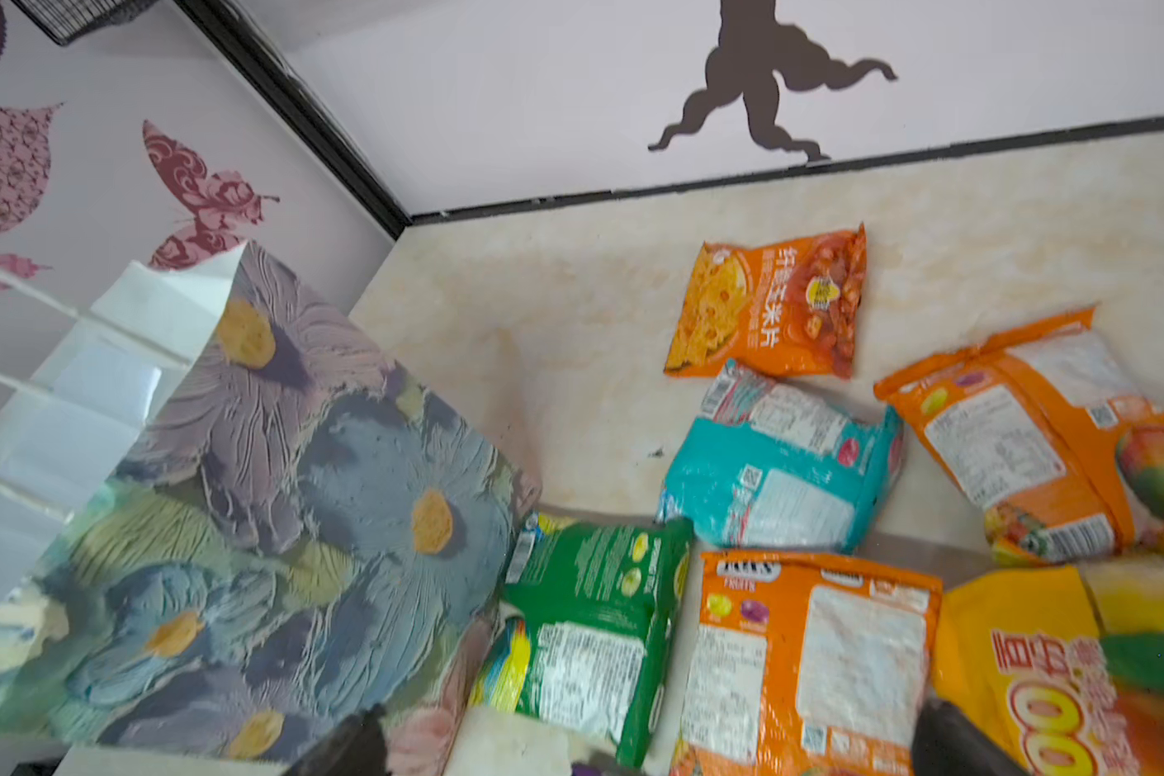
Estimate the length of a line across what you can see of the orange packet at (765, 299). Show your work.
Real size: about 14.6 cm
Edge pixels: (684, 299), (859, 301)
Size in the image = sqrt((859 - 684)^2 + (301 - 299)^2) = 175 px
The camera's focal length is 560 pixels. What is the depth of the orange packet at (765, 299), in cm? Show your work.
Depth = focal length * real size / size in the image = 560 * 14.6 / 175 = 46.7 cm
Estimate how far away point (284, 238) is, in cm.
74.7
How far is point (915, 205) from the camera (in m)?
0.461
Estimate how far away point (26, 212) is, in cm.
54.6
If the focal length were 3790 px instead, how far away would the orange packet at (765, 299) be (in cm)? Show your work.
Depth = focal length * real size / size in the image = 3790 * 14.6 / 175 = 316.2 cm
